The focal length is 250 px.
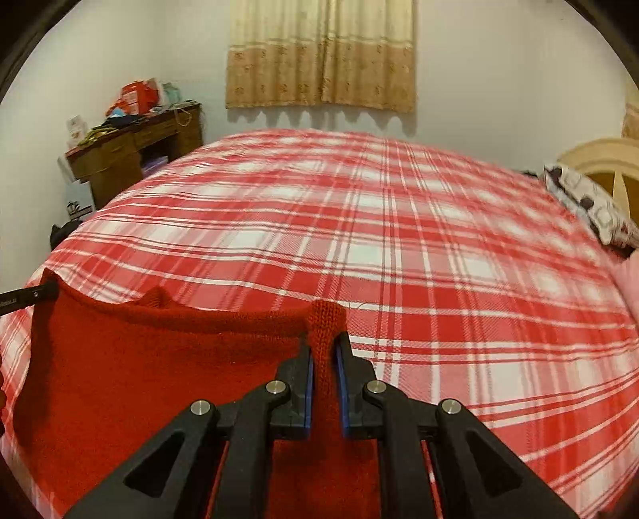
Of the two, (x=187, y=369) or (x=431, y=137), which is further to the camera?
(x=431, y=137)

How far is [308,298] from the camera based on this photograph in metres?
0.258

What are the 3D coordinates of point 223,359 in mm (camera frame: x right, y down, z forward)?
(-83, 71, 187)

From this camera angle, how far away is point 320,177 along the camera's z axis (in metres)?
0.520

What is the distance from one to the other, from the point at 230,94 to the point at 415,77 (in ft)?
4.838

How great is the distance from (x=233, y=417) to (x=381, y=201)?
442 millimetres

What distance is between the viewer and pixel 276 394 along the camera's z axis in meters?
0.071

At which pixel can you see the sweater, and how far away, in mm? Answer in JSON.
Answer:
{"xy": [159, 379], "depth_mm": 168}

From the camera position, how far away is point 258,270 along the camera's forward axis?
28.6cm

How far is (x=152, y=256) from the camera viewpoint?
11.76 inches

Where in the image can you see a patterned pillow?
[591,208]

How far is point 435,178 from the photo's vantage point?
22.72 inches

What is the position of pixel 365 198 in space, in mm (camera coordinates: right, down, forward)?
(81, -143, 442)

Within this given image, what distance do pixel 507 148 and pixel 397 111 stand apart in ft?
3.134

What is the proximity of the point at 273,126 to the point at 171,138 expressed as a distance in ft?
2.956

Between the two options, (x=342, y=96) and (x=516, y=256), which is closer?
(x=516, y=256)

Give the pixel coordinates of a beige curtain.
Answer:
[319,52]

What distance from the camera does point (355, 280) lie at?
280 millimetres

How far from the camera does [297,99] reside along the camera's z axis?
1.537 metres

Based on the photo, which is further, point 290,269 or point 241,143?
point 241,143
